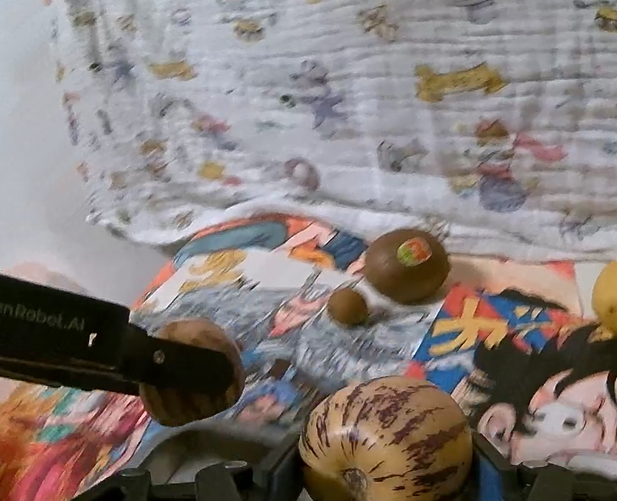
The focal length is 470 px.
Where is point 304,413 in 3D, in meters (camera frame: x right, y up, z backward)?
(-0.004, -0.091, -0.253)

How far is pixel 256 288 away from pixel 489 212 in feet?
0.658

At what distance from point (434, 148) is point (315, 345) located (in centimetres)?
18.6

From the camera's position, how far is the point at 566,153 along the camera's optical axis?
1.031ft

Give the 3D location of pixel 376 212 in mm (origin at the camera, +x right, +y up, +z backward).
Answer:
(60, 34, -413)

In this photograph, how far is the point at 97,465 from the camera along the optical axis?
23.7 cm

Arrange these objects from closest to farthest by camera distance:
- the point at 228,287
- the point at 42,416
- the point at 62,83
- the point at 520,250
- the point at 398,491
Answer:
the point at 398,491
the point at 42,416
the point at 520,250
the point at 228,287
the point at 62,83

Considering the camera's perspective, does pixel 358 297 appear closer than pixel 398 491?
No

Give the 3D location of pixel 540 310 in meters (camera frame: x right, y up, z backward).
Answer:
(0.159, -0.038, -0.293)

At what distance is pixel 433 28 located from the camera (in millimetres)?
327

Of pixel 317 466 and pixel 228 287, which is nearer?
pixel 317 466

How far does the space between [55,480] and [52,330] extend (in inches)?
6.65

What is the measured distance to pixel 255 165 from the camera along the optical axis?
1.533 ft

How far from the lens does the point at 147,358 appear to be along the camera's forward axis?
155mm

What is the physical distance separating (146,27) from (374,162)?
12.57 inches

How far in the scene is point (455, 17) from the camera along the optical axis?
12.39 inches

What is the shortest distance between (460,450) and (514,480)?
0.021 metres

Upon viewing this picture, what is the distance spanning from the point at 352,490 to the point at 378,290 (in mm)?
228

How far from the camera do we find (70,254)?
0.819 m

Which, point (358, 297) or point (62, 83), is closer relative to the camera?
point (358, 297)

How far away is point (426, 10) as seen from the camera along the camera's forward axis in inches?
12.68

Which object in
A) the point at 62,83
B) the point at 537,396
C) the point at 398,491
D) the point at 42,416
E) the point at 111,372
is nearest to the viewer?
the point at 398,491

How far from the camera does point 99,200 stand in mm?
653
